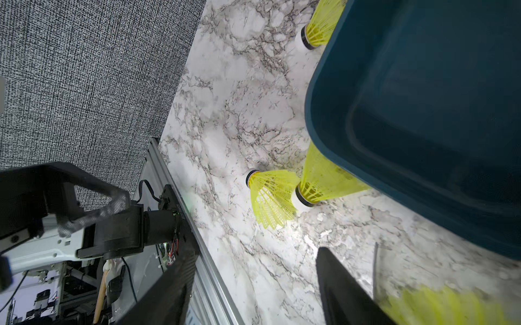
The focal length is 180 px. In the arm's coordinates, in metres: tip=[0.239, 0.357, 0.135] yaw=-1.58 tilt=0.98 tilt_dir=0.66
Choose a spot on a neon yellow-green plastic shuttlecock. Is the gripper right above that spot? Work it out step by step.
Neon yellow-green plastic shuttlecock: pixel (424, 306)
Where the gripper would land: (337, 236)
Gap right in the picture ≈ 0.057 m
Gap up in the picture ≈ -0.039 m
Picture right, in the arm's axes = (cos(yaw), sin(yaw)) = (cos(-1.58), sin(-1.58)) = (-0.009, -1.000)
Picture up, in the arm's axes = (-sin(yaw), cos(yaw)) = (1.000, -0.009)
Move = gap right × picture right + gap up × picture up = 0.057 × (-0.009, -1.000) + (-0.039) × (1.000, -0.009) = (-0.040, -0.057) m
Target = tip + move = (0.239, 0.357) + (-0.040, -0.057) = (0.199, 0.300) m
Distance to move = √((-0.040)² + (-0.057)²) = 0.070 m
Lined up (within 0.02 m)? 0.070 ≥ 0.02, so no
